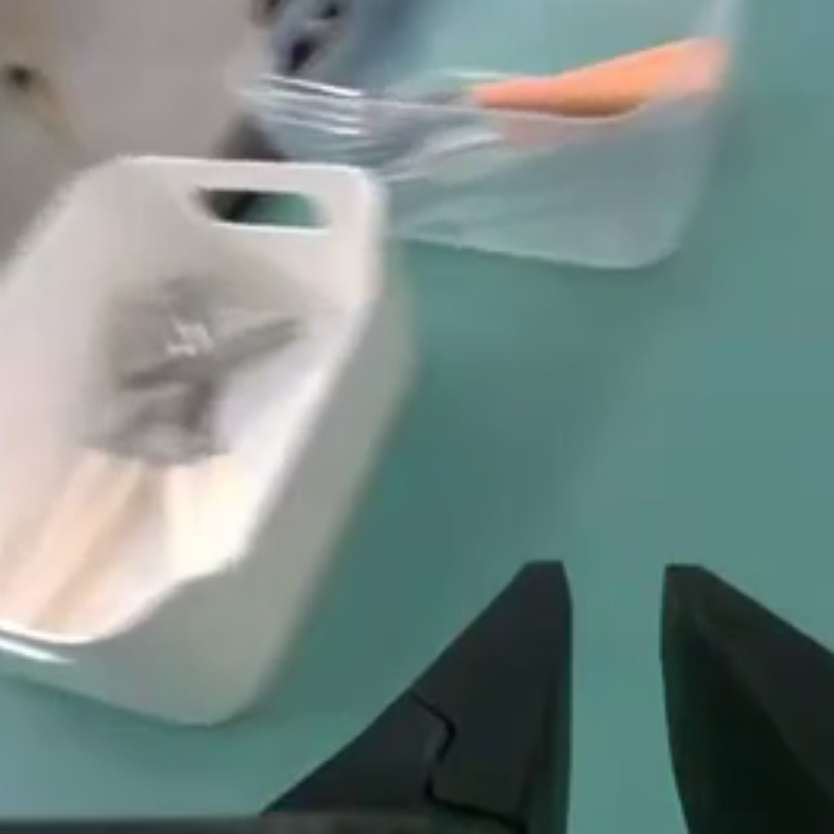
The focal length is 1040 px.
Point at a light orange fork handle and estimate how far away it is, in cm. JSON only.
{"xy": [679, 68], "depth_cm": 44.4}
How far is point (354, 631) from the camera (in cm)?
34.9
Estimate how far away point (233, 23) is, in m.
2.347
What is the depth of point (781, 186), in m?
0.435
